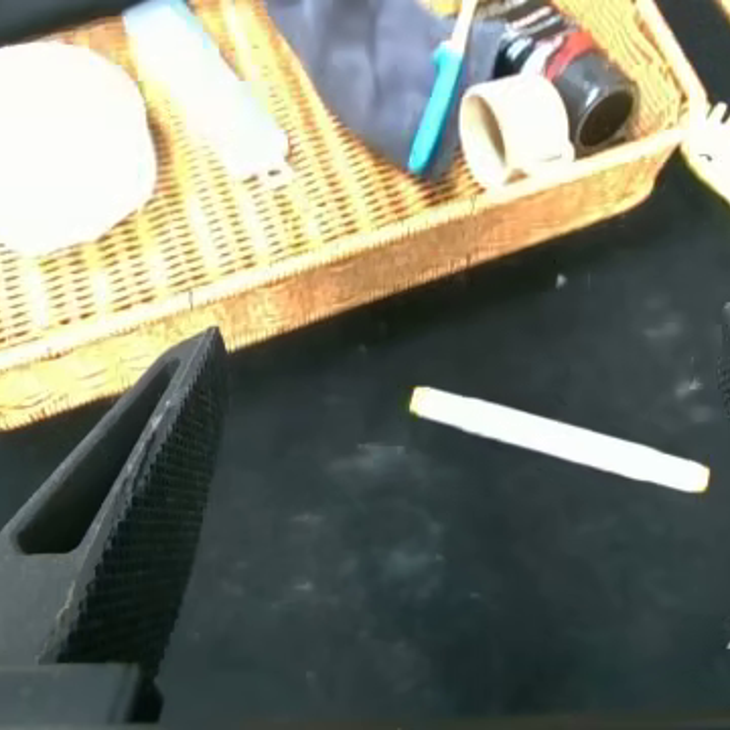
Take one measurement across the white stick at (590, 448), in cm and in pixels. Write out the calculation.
Actual size: about 15.3 cm
Edge pixels: (412, 398), (706, 481)
Size in pixels = sqrt((706 - 412)^2 + (481 - 398)^2) = 305 px
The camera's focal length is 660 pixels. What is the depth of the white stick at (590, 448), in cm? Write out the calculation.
Depth = focal length * actual size / size in pixels = 660 * 15.3 / 305 = 33.1 cm
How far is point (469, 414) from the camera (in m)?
0.328
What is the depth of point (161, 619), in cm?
9.0
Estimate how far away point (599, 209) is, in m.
0.367
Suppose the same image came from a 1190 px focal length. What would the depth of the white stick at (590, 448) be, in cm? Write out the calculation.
Depth = focal length * actual size / size in pixels = 1190 * 15.3 / 305 = 59.7 cm
